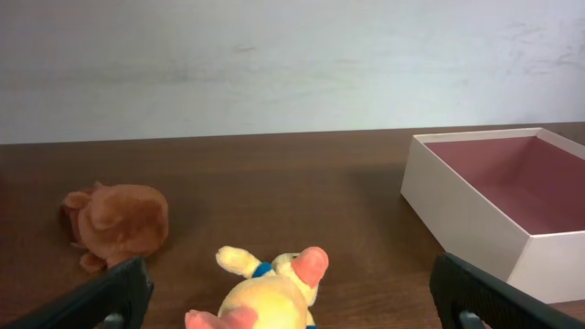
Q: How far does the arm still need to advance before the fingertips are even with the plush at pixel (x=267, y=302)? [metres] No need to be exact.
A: 0.07m
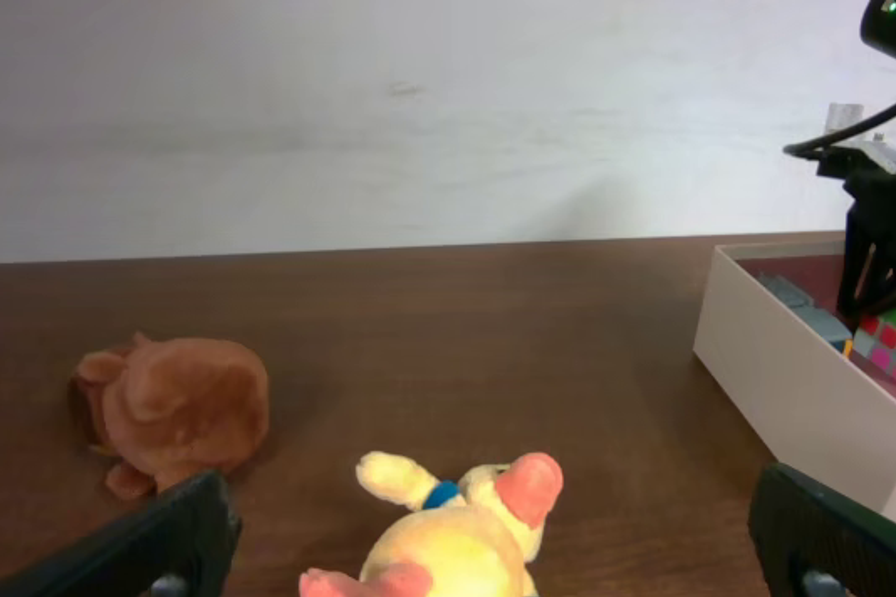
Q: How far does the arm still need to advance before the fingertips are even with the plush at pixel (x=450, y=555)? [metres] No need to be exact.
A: 0.07m
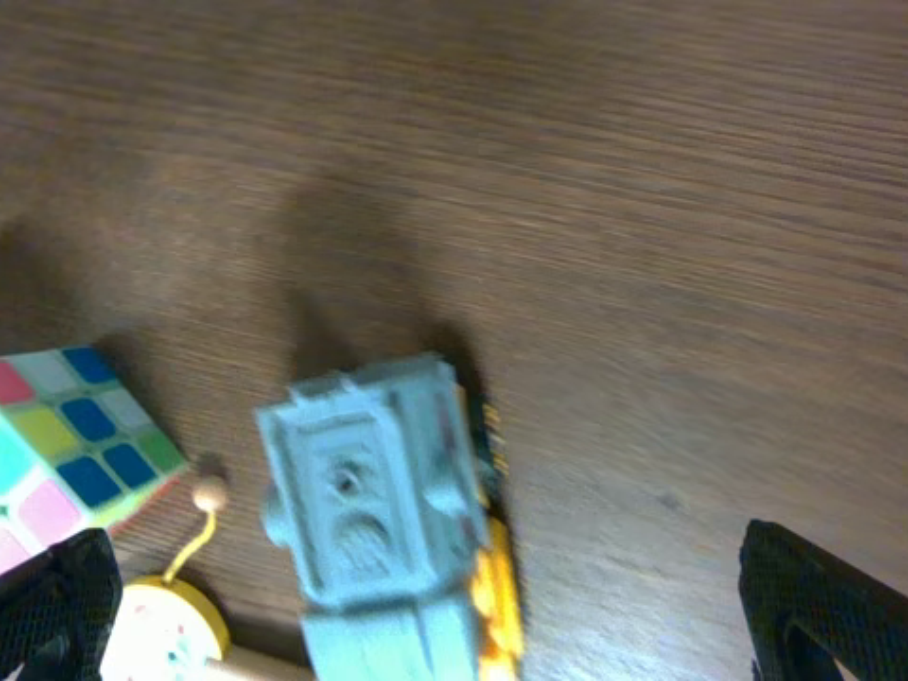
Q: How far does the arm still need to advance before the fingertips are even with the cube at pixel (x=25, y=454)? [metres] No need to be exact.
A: 0.06m
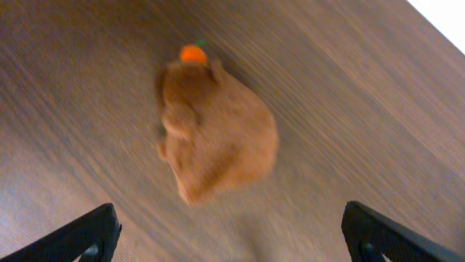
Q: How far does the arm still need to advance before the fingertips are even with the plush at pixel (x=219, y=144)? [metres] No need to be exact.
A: 0.07m
